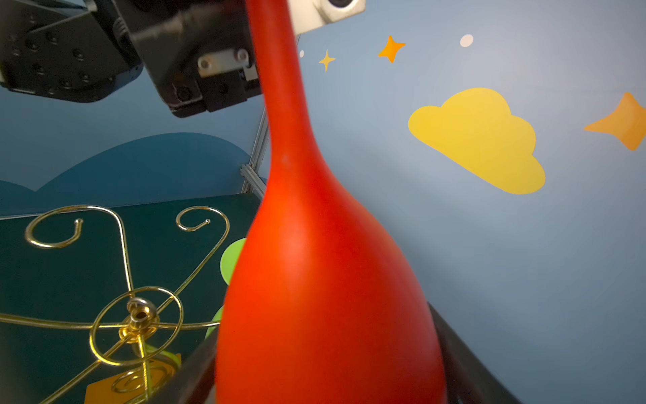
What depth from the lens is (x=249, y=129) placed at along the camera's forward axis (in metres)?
0.834

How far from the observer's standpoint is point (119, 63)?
16.0cm

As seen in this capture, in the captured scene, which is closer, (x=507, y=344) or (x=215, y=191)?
(x=507, y=344)

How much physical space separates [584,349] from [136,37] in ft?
2.090

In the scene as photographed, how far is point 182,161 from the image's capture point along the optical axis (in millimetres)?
740

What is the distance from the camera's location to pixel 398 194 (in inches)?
21.35

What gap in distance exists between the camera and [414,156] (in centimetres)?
50.9

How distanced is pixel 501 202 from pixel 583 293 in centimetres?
16.4

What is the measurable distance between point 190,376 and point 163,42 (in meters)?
0.128

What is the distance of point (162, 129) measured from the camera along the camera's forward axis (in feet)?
2.148

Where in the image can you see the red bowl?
(325, 279)

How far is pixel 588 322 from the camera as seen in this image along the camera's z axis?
1.156 ft

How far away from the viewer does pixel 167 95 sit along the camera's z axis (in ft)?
0.398

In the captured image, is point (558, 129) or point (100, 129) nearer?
point (558, 129)

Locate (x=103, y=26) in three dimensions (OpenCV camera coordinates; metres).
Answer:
(-0.146, -0.097, 0.147)

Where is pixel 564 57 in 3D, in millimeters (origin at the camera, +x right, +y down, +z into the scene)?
(368, -183, 346)

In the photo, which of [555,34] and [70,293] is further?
[70,293]

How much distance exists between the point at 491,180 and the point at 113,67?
0.531 meters
